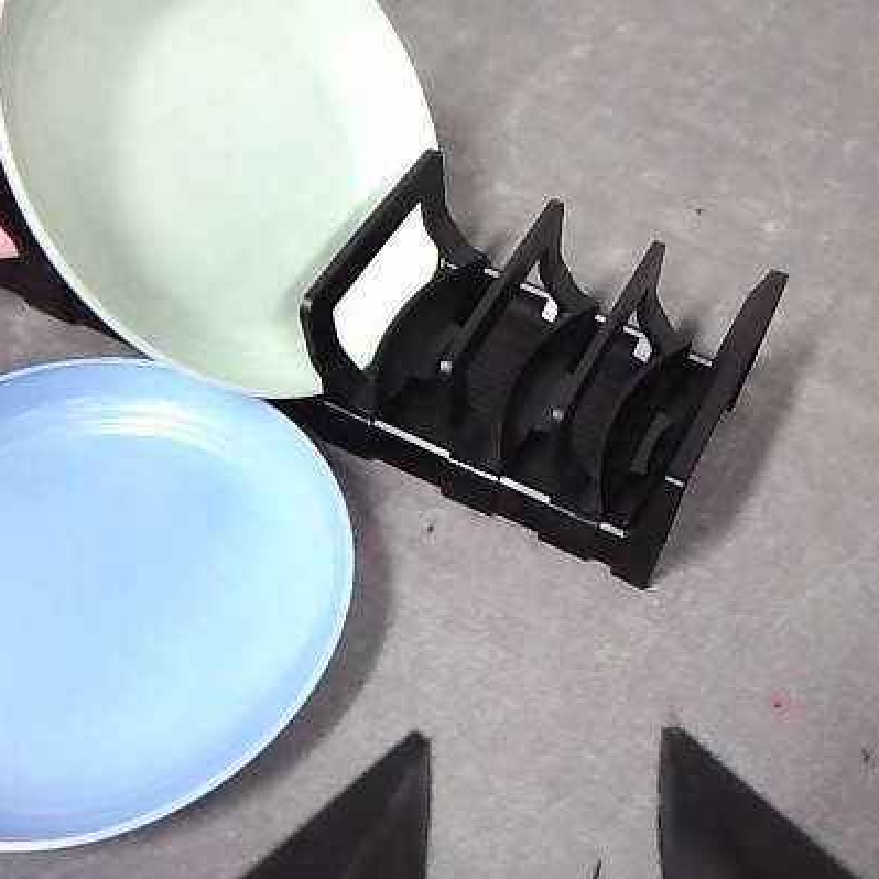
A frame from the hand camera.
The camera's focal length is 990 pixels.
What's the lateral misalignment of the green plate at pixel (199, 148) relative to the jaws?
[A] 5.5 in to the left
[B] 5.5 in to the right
A
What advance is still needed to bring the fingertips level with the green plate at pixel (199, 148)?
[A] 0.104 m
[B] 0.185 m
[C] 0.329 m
C
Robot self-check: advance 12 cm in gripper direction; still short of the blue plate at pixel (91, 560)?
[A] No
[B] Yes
B
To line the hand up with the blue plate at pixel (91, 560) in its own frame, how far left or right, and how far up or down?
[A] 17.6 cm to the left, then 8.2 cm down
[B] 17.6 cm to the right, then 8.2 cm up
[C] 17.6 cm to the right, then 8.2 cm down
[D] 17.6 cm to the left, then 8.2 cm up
A
